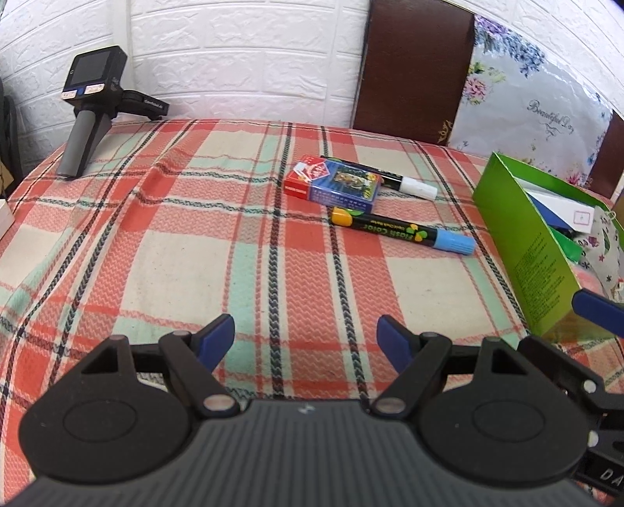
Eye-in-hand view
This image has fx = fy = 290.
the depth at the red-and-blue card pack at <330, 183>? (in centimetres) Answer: 26.8 centimeters
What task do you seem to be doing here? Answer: It looks like I'm tidying small items from the cloth, perhaps into the green box, though the photo doesn't make it certain.
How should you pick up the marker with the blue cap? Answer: Grip it gently around its barrel.
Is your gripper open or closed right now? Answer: It's open.
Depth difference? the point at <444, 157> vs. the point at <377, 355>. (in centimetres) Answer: 21.8 centimeters
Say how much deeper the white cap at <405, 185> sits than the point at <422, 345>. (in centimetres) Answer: 19.5 centimeters
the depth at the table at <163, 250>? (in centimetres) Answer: 20.8 centimeters
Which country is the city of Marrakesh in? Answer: Morocco
